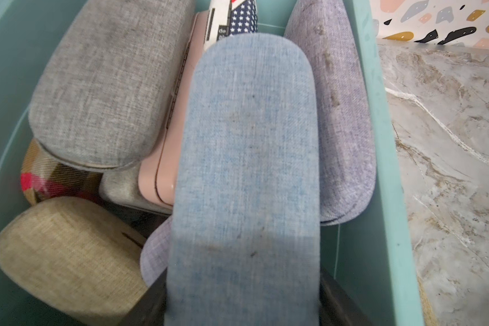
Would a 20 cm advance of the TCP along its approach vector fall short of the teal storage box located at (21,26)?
no
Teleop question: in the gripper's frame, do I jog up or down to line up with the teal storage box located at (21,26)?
up
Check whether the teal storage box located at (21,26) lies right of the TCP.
no
